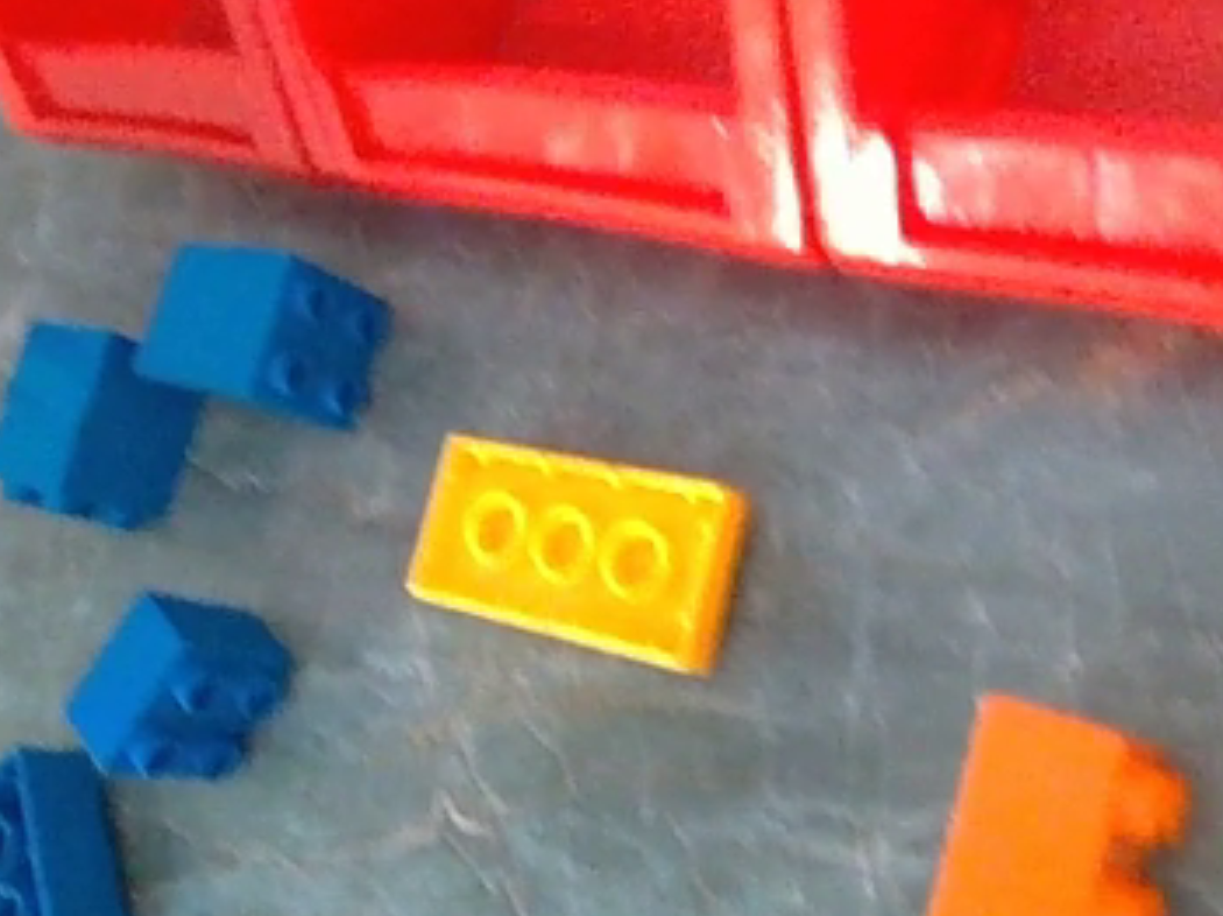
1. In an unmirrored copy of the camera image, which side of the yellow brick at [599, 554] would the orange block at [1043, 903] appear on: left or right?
right
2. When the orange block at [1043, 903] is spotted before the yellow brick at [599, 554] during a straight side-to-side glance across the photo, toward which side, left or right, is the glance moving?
left
